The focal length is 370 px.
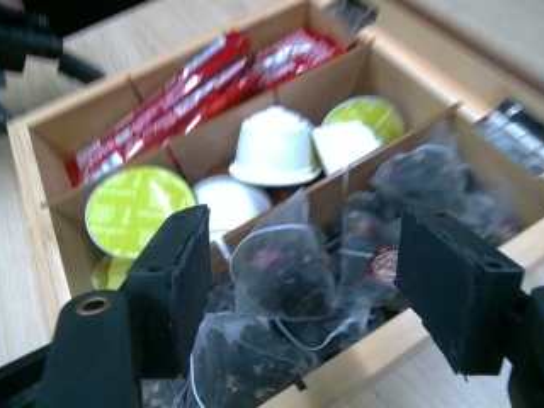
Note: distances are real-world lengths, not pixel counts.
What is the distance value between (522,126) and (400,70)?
71 millimetres

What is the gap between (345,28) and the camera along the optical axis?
0.785ft

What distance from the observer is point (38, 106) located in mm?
354

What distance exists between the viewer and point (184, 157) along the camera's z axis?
0.700 feet

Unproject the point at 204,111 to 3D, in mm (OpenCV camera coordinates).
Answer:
(-40, -55, 220)

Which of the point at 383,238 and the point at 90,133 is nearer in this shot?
the point at 383,238

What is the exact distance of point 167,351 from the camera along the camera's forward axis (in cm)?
7.1

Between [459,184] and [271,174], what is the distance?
0.092 metres

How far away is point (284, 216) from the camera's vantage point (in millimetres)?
165

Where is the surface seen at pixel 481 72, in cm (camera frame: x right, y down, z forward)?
(10.6, -6.7, 18.5)

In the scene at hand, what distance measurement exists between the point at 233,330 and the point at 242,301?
12mm

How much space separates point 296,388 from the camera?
0.130 metres

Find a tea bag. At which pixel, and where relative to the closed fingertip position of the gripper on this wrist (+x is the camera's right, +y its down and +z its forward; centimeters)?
(284, 271), offset (-0.4, 2.1, 4.1)

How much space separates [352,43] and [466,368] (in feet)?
0.681

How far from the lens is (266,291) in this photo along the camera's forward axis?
0.152 m

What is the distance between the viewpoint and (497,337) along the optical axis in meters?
0.072

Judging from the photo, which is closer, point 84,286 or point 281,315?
point 281,315

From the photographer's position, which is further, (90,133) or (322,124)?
(90,133)
